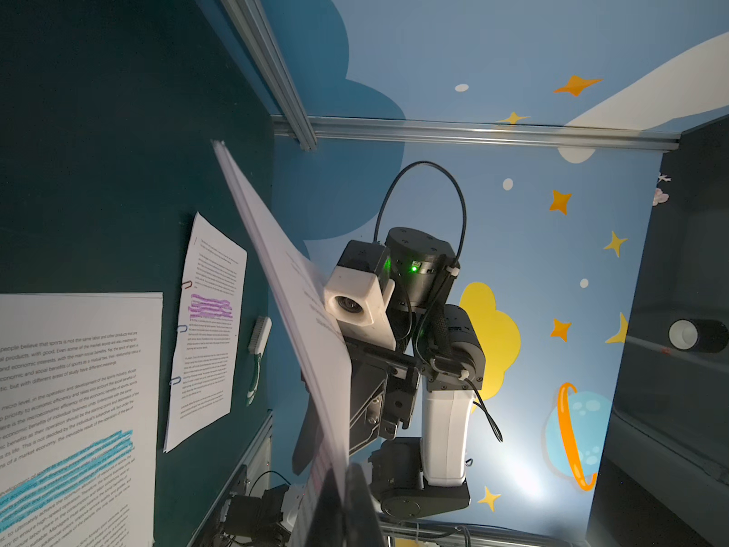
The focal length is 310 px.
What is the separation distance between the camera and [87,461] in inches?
9.79

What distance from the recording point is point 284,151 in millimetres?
776

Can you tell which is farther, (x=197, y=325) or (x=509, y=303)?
(x=509, y=303)

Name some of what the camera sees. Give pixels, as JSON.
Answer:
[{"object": "sheets", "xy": [290, 294]}]

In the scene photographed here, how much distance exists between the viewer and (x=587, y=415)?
0.839 metres

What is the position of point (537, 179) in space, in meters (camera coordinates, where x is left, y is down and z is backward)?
(-0.414, -0.209, -0.792)

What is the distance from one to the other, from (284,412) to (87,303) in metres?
0.673

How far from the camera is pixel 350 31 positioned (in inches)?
18.57

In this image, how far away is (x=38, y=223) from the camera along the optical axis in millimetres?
208

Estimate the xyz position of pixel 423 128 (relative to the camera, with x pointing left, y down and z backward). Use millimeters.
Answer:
(-133, -315, -757)

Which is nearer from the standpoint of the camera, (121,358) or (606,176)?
(121,358)

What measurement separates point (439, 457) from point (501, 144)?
0.682m

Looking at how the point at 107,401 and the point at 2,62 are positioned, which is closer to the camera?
the point at 2,62

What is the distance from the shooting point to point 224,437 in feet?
1.791

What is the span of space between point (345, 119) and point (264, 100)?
0.192 m

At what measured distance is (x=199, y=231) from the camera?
0.419 m

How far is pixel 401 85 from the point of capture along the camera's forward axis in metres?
0.607

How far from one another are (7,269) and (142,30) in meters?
0.250
